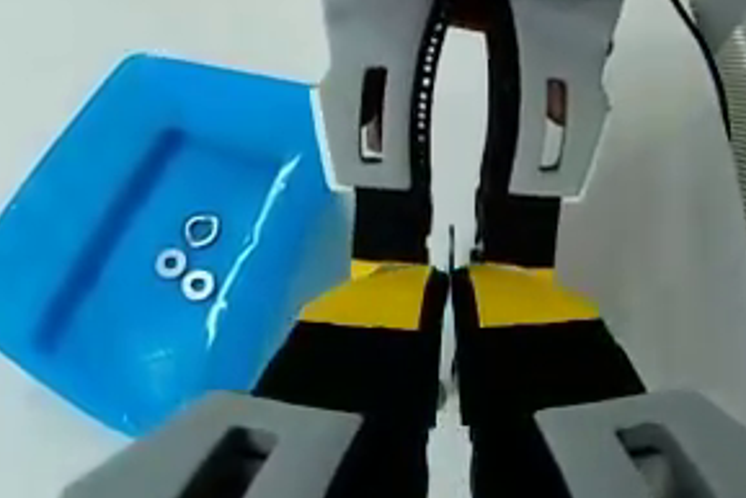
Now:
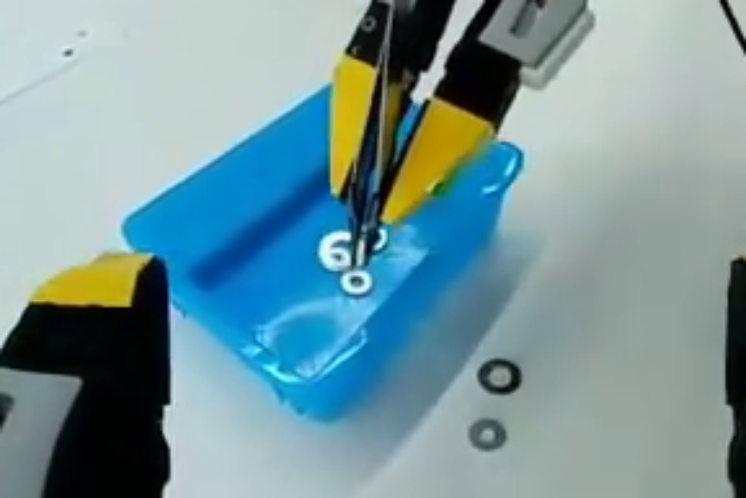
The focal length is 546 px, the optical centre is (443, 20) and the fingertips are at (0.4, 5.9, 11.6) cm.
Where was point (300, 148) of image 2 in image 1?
[100, 155]
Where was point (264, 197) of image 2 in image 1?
[84, 218]
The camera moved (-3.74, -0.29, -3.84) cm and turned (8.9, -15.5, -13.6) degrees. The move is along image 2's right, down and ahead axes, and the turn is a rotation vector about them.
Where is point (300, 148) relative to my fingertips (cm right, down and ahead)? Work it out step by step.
Match in image 1: (100, 155)
Lens distortion: too large to triangulate
Depth by eye ~ 29.7 cm
Right of the camera ~ -8.1 cm
Down from the camera ~ 7.3 cm
Offset = (right, down, depth) - fingertips = (-8.1, 7.3, 29.7) - (0.4, 5.9, 11.6) = (-8.5, 1.4, 18.1) cm
Between the fingers? no
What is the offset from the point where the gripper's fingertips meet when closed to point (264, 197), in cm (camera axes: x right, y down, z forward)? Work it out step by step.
Match in image 1: (84, 218)
Lens distortion: too large to triangulate
Depth by eye ~ 27.8 cm
Right of the camera ~ -9.9 cm
Down from the camera ~ 9.7 cm
Offset = (right, down, depth) - fingertips = (-9.9, 9.7, 27.8) - (0.4, 5.9, 11.6) = (-10.3, 3.8, 16.2) cm
Between the fingers? no
